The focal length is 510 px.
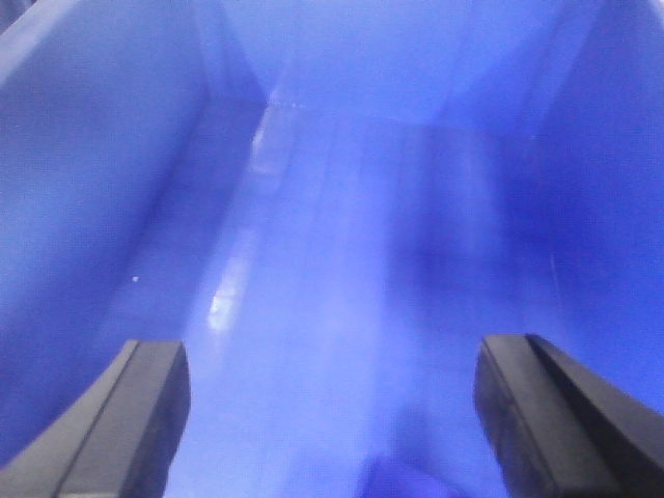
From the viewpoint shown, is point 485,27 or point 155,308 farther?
point 485,27

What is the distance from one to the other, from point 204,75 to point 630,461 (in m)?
0.44

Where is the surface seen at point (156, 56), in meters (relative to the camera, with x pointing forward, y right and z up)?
(0.364, -0.123, 0.124)

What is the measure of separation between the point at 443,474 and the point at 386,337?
0.09m

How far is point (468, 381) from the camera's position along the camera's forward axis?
317 mm

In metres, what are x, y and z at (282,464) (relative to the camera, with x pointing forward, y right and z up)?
(0.280, -0.026, -0.125)

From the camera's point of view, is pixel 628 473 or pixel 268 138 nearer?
pixel 628 473

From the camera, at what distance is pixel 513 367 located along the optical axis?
0.10 meters

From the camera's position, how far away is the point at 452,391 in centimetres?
31.1

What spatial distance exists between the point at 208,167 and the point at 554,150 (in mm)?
284

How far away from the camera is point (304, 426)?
11.52 inches

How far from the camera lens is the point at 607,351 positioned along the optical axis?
0.30m

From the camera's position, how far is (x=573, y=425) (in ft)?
0.28

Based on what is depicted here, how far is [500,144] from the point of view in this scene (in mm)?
469

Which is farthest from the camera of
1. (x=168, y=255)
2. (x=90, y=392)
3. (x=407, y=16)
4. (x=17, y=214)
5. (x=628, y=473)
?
(x=407, y=16)

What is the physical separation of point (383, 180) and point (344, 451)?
8.95 inches

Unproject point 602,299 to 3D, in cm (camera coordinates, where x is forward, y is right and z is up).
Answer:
(31.4, 16.4, -4.0)

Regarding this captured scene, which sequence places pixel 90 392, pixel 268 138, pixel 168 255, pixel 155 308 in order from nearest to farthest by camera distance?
pixel 90 392
pixel 155 308
pixel 168 255
pixel 268 138

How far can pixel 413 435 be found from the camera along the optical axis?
0.958ft

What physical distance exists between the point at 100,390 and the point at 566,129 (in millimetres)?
397

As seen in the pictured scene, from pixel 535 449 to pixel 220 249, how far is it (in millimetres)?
318

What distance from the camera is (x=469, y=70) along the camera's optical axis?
1.421ft

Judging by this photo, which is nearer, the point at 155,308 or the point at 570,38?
the point at 155,308
